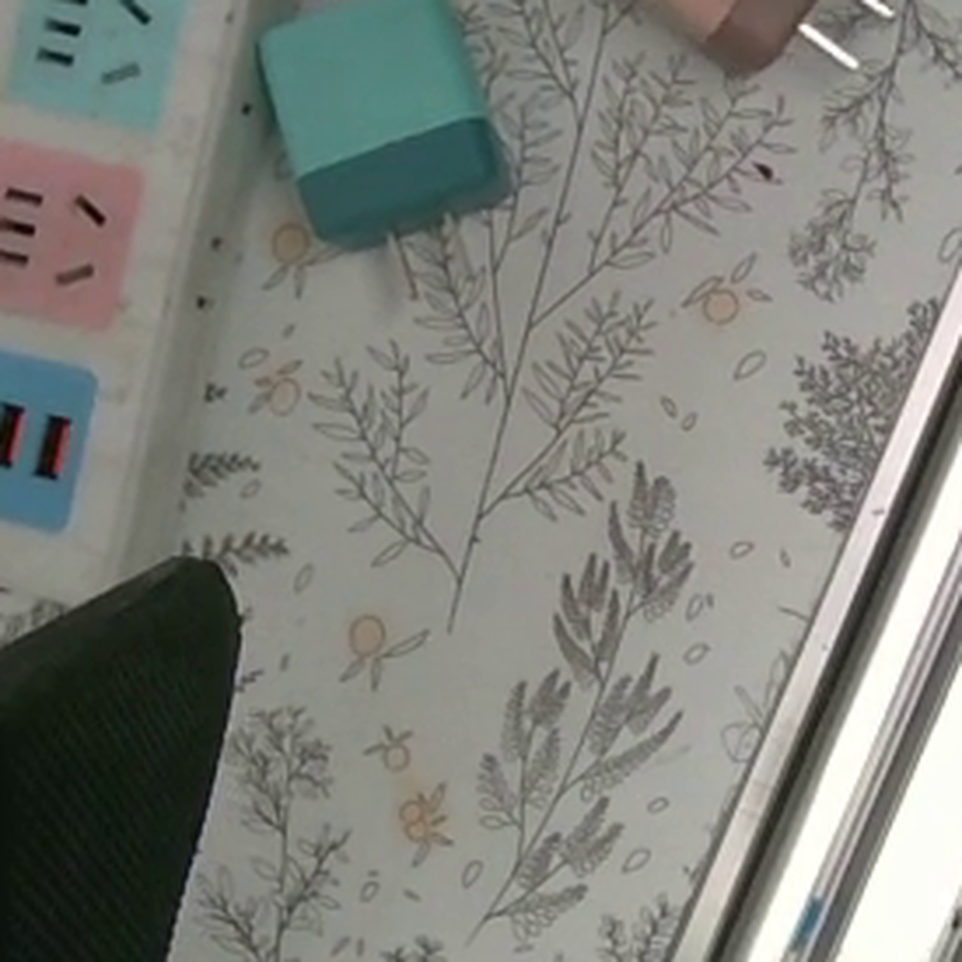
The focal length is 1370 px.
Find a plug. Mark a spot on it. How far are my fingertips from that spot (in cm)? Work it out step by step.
Where the fingertips would meet: at (648, 592), depth: about 14.9 cm
Plug: at (390, 138), depth: about 27.8 cm
Forward = object depth - fingertip depth = 27.8 - 14.9 = 12.9 cm
Right of the fingertips: about -5.1 cm
Down from the fingertips: about -7.6 cm
Distance = sqrt(forward^2 + right^2 + down^2) = sqrt(12.9^2 + (-5.1)^2 + (-7.6)^2) = 15.8 cm
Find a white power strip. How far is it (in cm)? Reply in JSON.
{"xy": [64, 138], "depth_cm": 27.8}
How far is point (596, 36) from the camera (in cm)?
30.2
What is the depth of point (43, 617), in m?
0.310
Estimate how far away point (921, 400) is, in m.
0.300
